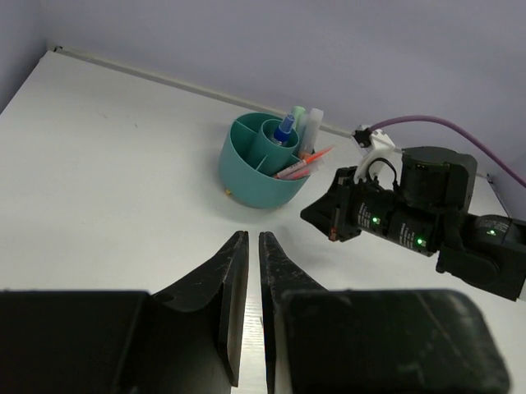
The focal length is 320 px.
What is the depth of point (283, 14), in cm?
57.8
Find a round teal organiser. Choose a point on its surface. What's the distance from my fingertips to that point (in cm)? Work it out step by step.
Where the fingertips would meet: at (252, 236), depth ≈ 14.9 cm
Round teal organiser: at (269, 158), depth ≈ 49.3 cm
Ahead = object depth - fingertip depth = 49.3 - 14.9 = 34.4 cm
Right of the fingertips ≈ 1.2 cm
Down from the fingertips ≈ -8.3 cm
Distance = √(ahead² + right² + down²) = √(34.4² + 1.2² + (-8.3)²) = 35.4 cm
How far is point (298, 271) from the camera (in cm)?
9.6
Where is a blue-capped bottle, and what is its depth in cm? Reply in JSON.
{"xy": [282, 133], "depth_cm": 48.2}
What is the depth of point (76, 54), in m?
0.609
